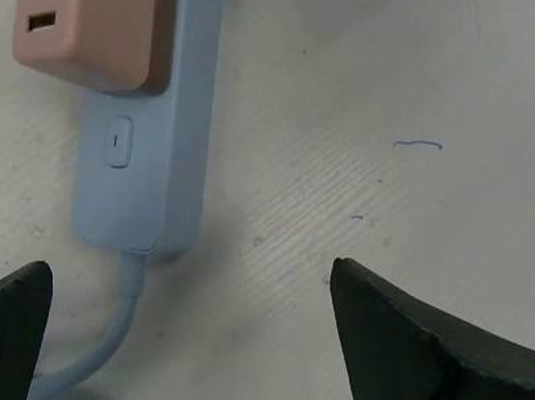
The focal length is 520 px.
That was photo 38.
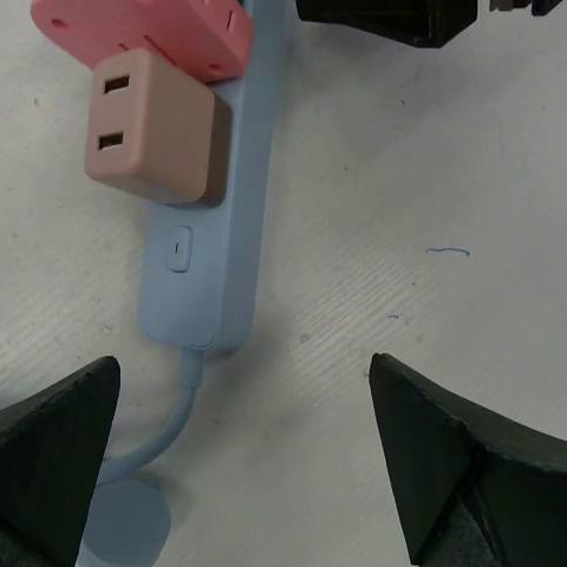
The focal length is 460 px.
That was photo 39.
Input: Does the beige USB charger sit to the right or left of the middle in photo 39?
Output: left
